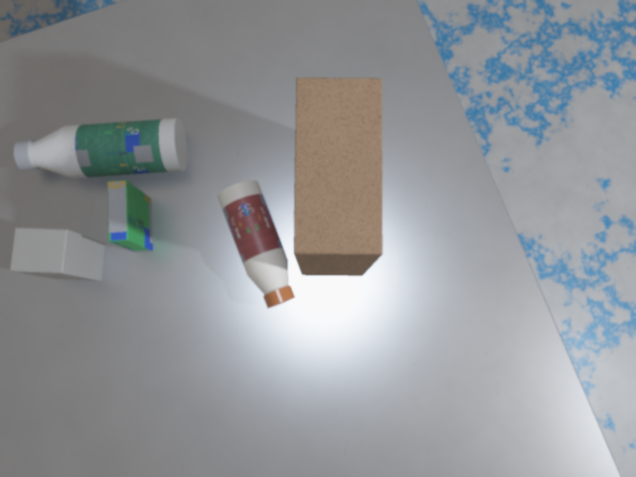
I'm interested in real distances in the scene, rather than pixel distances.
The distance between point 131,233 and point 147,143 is 9 cm.
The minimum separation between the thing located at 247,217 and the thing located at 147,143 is 5 cm.
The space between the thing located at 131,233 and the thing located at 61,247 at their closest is 3 cm.
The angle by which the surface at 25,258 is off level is 0 degrees.
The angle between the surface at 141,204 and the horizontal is 90 degrees.
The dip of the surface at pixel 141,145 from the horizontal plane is 16 degrees.
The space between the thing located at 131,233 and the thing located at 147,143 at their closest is 2 cm.
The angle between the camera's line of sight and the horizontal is 81 degrees.
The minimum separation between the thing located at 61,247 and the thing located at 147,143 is 6 cm.
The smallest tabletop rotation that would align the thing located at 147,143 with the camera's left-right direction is 4 degrees.
